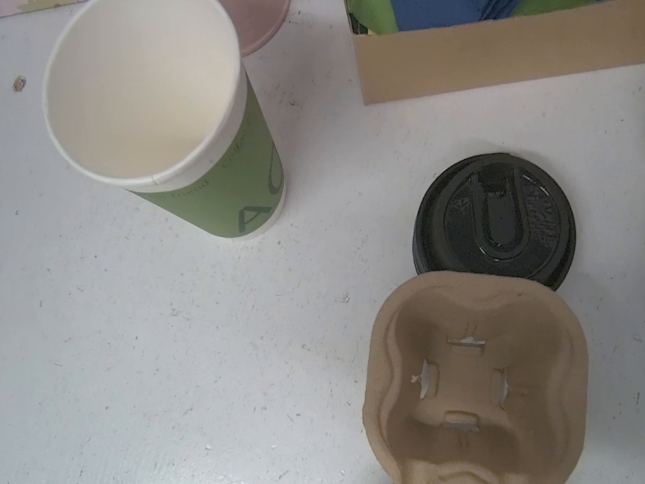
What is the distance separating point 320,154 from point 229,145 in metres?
0.109

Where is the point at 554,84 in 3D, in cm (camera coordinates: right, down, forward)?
(14.5, -8.9, 28.3)

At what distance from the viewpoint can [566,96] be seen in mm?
280

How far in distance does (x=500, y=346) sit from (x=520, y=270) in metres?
0.040

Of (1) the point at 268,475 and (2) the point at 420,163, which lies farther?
(2) the point at 420,163

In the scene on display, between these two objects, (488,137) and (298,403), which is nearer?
(298,403)

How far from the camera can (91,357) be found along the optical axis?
0.278 meters

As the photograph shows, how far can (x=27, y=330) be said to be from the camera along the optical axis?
0.953ft

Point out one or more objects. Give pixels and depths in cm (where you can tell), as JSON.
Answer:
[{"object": "tan carrier", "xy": [472, 392], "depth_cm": 23.1}, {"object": "napkin box", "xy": [539, 57], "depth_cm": 26.5}, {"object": "green paper cup", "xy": [161, 107]}, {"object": "black lid", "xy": [495, 221], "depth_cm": 23.2}]

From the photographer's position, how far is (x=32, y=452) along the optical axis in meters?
0.265

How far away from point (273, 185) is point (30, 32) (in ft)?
0.830

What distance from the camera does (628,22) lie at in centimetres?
24.6

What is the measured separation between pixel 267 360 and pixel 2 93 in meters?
0.287

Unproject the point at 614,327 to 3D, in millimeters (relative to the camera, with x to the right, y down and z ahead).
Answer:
(165, 46, 237)

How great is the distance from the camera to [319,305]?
0.870 ft

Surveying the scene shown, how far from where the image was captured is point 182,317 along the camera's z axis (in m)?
0.276

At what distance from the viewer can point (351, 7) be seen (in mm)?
254

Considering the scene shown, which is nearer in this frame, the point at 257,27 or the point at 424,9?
the point at 424,9
